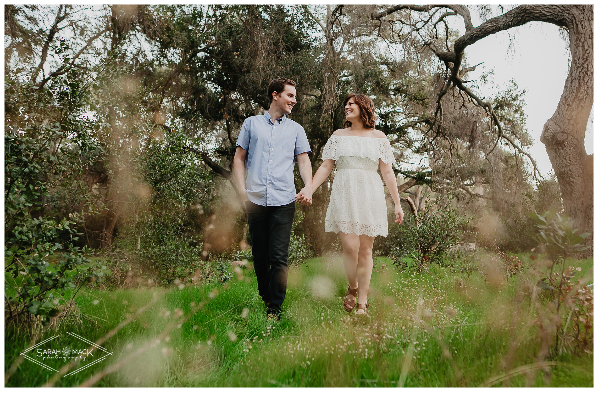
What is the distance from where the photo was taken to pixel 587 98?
3.04 m

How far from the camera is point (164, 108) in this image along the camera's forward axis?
5.95 meters

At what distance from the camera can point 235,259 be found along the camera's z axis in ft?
13.9

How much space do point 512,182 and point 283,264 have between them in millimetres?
5403

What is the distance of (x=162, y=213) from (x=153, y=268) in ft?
2.31

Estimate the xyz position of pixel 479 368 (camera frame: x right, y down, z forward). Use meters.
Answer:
(0.97, 0.92, 1.65)

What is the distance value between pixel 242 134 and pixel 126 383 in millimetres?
1859

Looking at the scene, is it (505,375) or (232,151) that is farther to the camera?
(232,151)

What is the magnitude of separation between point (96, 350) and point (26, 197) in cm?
98

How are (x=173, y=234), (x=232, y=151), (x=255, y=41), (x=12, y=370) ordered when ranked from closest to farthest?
(x=12, y=370) < (x=173, y=234) < (x=255, y=41) < (x=232, y=151)

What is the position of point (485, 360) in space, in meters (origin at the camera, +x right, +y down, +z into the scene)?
(1.04, 0.91, 1.72)

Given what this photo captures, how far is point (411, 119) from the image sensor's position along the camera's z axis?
8.01m

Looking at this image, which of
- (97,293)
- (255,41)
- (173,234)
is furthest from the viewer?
(255,41)

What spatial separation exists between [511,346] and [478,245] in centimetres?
598

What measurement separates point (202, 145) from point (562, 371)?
674 centimetres

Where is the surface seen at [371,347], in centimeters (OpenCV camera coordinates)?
(43, 89, 181)

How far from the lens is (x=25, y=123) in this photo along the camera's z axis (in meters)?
2.00

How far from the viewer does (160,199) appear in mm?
3961

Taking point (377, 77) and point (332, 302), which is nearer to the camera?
point (332, 302)

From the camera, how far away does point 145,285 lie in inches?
153

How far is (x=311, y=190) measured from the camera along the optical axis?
253 cm

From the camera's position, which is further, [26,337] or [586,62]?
[586,62]

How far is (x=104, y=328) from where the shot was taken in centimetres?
201
